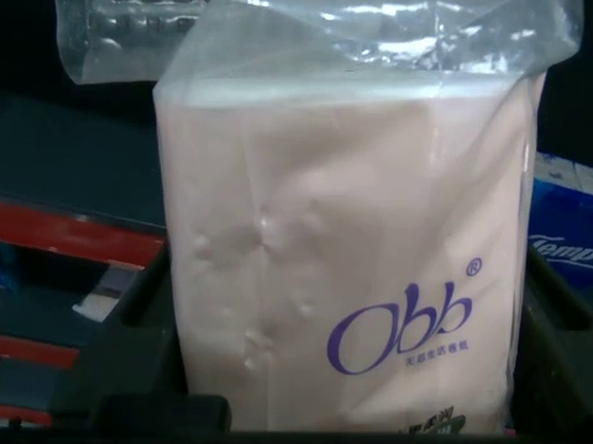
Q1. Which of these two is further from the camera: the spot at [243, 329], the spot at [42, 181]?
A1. spot at [42, 181]

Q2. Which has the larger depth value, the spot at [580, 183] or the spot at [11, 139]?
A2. spot at [11, 139]

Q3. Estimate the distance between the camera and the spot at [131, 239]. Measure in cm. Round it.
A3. 39

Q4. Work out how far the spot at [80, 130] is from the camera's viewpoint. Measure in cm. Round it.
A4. 44

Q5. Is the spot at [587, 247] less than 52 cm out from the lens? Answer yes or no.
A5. Yes

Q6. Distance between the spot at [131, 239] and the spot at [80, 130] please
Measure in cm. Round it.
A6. 15

